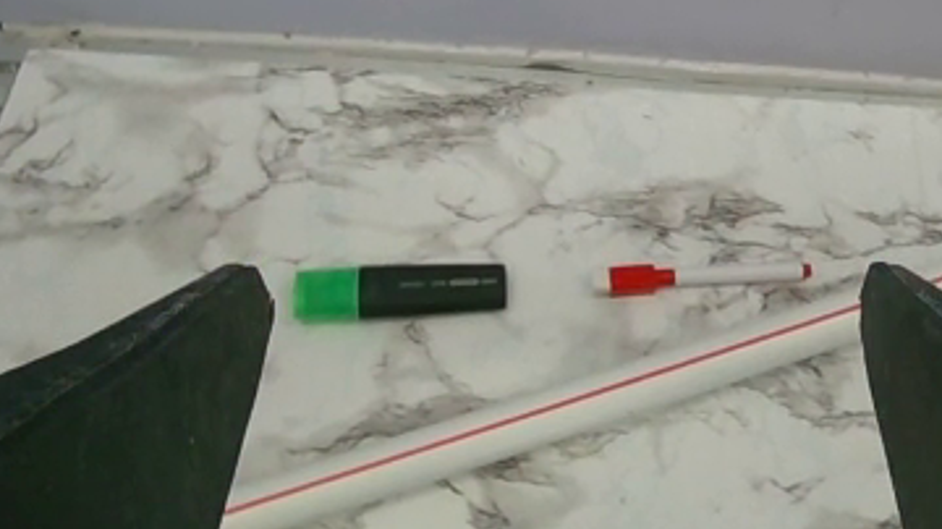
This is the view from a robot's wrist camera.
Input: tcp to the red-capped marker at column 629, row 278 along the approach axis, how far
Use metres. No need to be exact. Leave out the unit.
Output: 0.21
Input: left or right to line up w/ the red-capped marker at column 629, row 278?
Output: right
